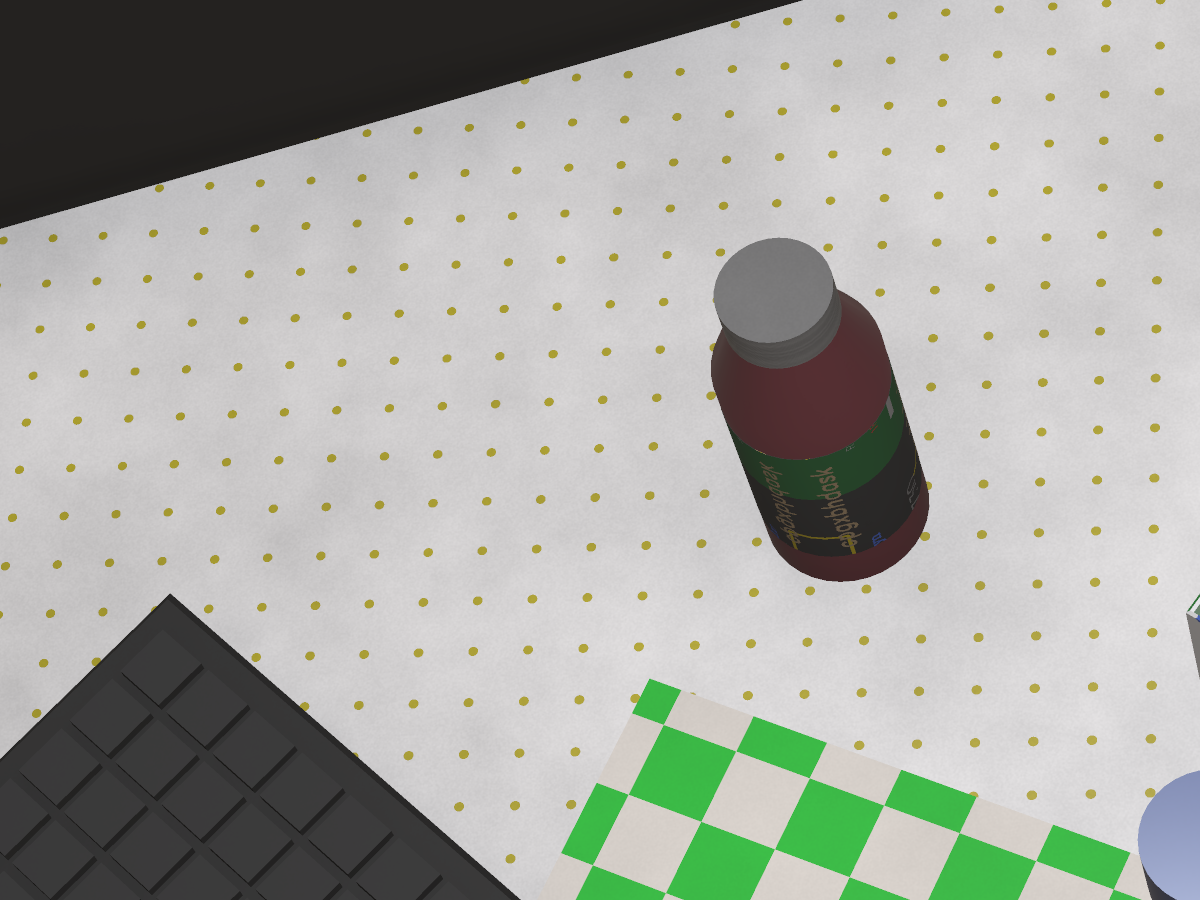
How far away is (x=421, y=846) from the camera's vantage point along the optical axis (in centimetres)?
118.5

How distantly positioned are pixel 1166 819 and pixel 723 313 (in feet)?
0.828

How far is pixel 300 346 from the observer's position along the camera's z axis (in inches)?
50.54

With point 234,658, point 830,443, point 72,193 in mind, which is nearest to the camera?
point 830,443

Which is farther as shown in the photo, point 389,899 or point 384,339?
point 384,339

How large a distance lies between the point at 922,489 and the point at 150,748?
8.52 inches

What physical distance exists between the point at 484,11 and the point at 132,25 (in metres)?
0.113

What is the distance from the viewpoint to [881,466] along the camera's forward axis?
1.171m

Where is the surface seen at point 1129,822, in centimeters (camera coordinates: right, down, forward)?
(13.5, 9.5, 116.3)

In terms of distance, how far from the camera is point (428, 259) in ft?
4.228

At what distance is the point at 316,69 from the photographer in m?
1.249

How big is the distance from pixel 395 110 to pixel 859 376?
0.224 meters

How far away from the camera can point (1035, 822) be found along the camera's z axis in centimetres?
116.8

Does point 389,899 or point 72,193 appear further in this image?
point 72,193

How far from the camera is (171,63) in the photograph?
120.8 centimetres

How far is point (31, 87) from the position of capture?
3.926 feet

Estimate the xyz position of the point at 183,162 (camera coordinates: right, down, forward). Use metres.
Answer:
(-0.119, -0.082, 1.307)
